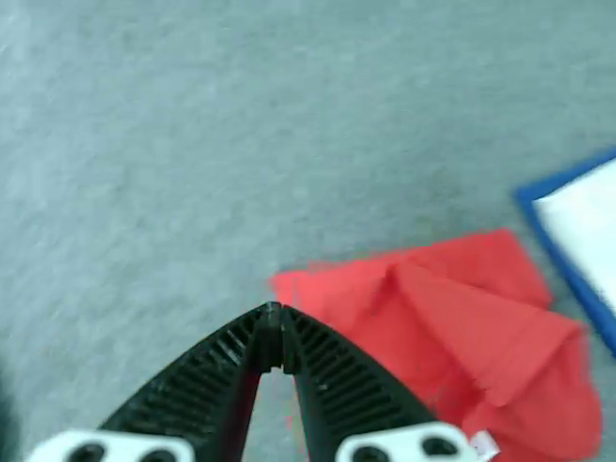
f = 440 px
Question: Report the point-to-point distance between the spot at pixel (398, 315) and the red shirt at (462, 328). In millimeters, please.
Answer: 38

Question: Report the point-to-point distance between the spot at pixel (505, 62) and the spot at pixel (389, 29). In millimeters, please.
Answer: 90

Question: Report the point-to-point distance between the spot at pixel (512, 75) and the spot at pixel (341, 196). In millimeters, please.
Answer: 159

